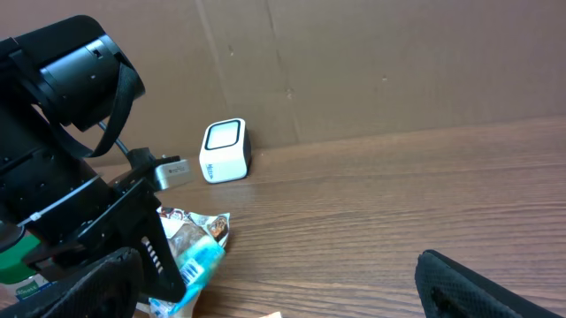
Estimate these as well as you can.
(1) What's the straight-line gap from fingertip to the green-lidded jar?
Solution: Close to 39 centimetres.
